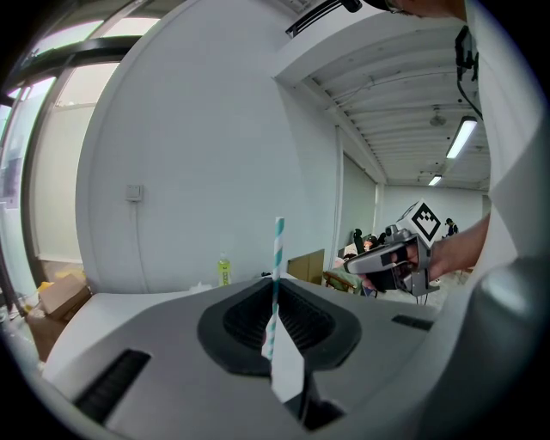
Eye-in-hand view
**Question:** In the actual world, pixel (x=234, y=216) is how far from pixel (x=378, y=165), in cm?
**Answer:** 415.0 cm.

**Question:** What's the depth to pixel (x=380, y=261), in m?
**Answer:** 0.169 m.

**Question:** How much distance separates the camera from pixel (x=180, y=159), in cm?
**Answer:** 53.9 cm.

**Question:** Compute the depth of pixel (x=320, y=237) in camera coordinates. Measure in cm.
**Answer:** 141.9 cm.

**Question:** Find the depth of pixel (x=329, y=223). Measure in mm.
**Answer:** 1520 mm.

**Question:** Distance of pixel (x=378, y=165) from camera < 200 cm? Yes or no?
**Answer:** No.

